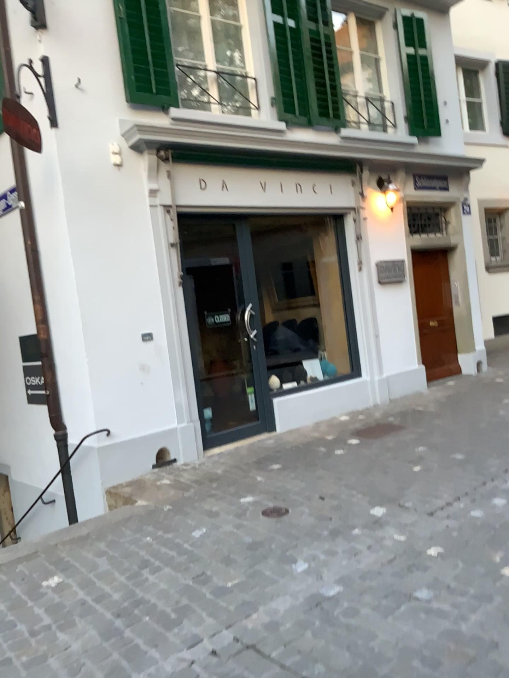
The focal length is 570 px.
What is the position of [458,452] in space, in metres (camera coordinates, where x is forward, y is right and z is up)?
(4.58, 1.66, -0.98)

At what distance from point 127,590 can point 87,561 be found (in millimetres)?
494

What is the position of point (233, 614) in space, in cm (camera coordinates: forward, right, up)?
(265, -9, -133)

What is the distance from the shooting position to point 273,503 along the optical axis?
400cm

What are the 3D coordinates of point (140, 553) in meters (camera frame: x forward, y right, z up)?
(3.39, -0.68, -1.33)

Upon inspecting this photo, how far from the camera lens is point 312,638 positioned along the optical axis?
2379 mm

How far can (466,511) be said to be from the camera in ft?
11.3

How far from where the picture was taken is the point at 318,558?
122 inches

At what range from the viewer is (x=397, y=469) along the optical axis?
4418 mm

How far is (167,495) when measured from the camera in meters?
4.40

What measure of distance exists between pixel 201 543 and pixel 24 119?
3246mm

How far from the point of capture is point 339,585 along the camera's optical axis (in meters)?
2.79

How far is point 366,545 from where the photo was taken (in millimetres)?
3188

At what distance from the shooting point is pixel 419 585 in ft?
8.77
